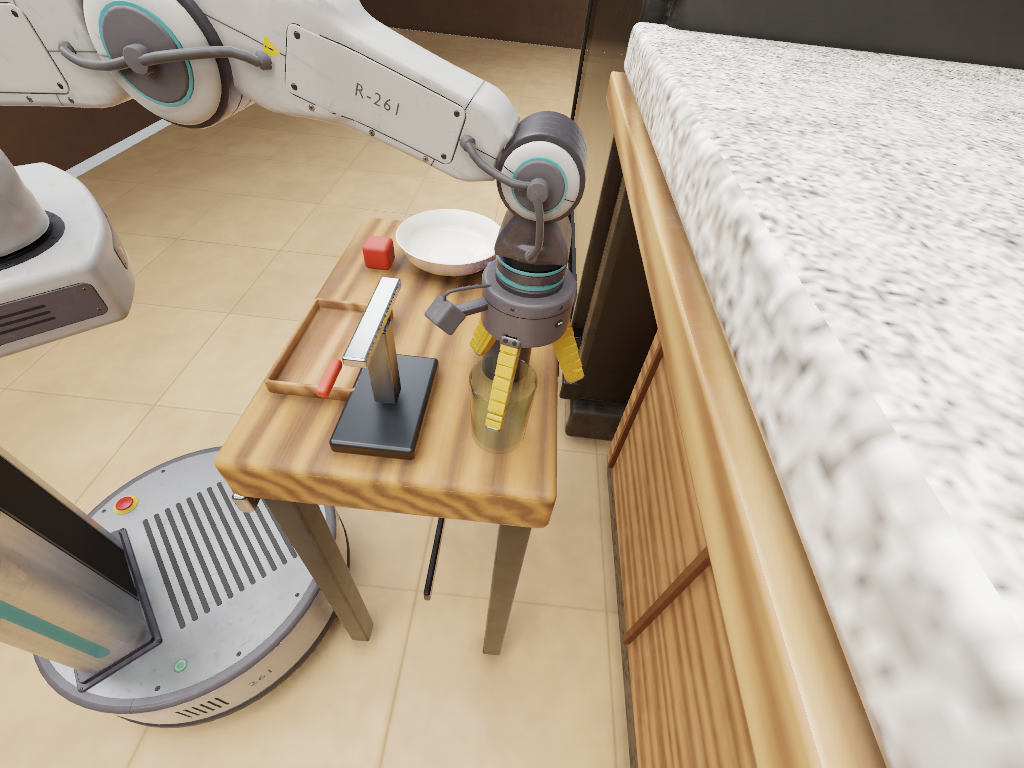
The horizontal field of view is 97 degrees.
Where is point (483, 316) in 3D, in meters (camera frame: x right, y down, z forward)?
(-0.027, -0.064, 0.434)

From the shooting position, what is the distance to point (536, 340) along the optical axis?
421mm

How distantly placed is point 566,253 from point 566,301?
0.156 feet

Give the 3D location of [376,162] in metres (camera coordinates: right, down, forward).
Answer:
(-0.894, -1.461, 3.007)

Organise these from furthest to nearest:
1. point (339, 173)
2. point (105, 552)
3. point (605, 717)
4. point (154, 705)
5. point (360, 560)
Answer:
point (339, 173)
point (360, 560)
point (605, 717)
point (105, 552)
point (154, 705)

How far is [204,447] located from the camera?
1440 mm

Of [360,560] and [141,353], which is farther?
[141,353]

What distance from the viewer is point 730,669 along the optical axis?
0.634 meters

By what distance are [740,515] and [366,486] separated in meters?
0.407

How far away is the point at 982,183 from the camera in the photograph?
387mm

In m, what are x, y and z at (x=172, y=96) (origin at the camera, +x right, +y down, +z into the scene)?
(-0.229, -0.194, 0.307)

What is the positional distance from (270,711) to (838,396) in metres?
1.266

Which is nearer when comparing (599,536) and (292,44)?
(292,44)

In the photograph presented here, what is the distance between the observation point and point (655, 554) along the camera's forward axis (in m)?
0.970

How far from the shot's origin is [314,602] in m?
0.958

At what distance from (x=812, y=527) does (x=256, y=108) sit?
447.3cm

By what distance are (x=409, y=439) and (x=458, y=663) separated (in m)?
0.826

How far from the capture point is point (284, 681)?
104.2cm

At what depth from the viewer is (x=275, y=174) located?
2770mm

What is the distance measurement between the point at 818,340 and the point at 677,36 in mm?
762

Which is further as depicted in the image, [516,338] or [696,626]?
[696,626]

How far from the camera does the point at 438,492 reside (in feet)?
1.719

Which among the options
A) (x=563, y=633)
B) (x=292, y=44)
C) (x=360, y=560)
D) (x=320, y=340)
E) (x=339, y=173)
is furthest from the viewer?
(x=339, y=173)
